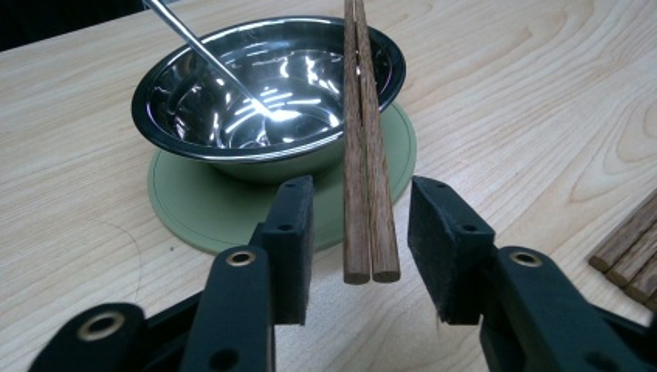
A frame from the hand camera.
> What's the straight distance from the spot at pixel 434,323 over to the steel bowl near 271,86?
Options: 23.1 centimetres | 2.7 centimetres | 11.3 centimetres | 5.5 centimetres
23.1 centimetres
> Please compare the spot at pixel 256,194 and the steel bowl near 271,86 and say which is nearer to the camera.
Options: the steel bowl near 271,86 | the spot at pixel 256,194
the spot at pixel 256,194
> In the actual world, the spot at pixel 501,346 is how far from the spot at pixel 436,254?
Options: 0.3 centimetres | 2.4 centimetres | 0.5 centimetres | 1.1 centimetres
2.4 centimetres
> Compute the depth of the spot at pixel 615,344 in camera coordinates.
Options: 5.0 centimetres | 10.8 centimetres
5.0 centimetres
> Estimate the depth separation of the spot at pixel 183,92 relative to the spot at pixel 434,323.
Options: 3.1 centimetres | 4.5 centimetres | 6.6 centimetres | 2.1 centimetres
6.6 centimetres
> In terms of distance from the camera, does the spot at pixel 436,254 exceed the spot at pixel 493,217?
Options: No | Yes
No
